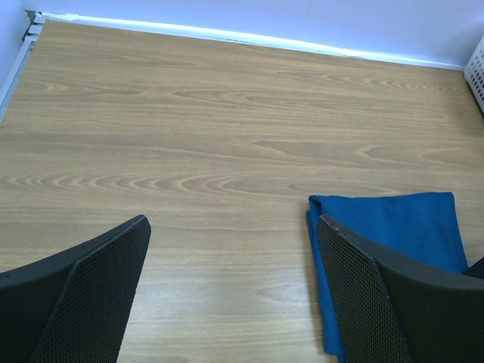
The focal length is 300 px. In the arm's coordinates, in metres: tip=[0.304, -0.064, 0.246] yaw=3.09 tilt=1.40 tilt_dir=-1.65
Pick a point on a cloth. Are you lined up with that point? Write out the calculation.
Cloth: at (416, 224)
Where the gripper would land, going straight down: (206, 298)
Offset right in the picture ≈ 0.299 m
Offset up in the picture ≈ 0.106 m
Picture right, in the arm's axes = (cos(yaw), sin(yaw)) = (cos(3.09), sin(3.09)) = (-0.999, 0.052)
Picture up, in the arm's axes = (-sin(yaw), cos(yaw)) = (-0.052, -0.999)
Move = offset right × picture right + offset up × picture up = 0.299 × (-0.999, 0.052) + 0.106 × (-0.052, -0.999) = (-0.304, -0.090) m
Target = tip + move = (0.304, -0.064) + (-0.304, -0.090) = (0.000, -0.154) m
Length of the move = √((-0.304)² + (-0.090)²) = 0.317 m
Lined up (within 0.02 m)? 0.317 ≥ 0.02, so no
